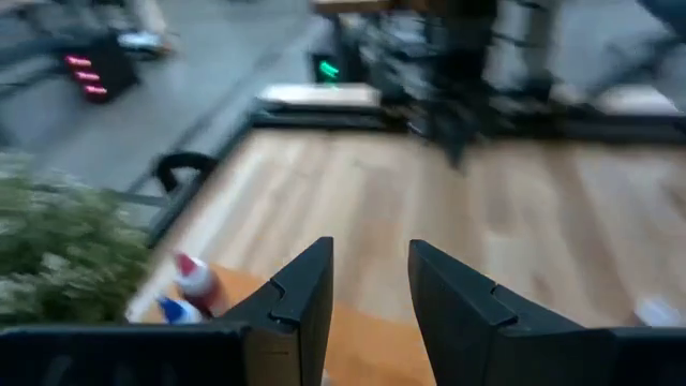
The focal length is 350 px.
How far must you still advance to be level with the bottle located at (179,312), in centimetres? ~11.8 cm
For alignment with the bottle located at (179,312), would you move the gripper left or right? Left
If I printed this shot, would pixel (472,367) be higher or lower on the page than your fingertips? Lower
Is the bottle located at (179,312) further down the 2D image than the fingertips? Yes
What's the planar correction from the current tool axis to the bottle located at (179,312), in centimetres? 13.6 cm to the left / 11.6 cm down
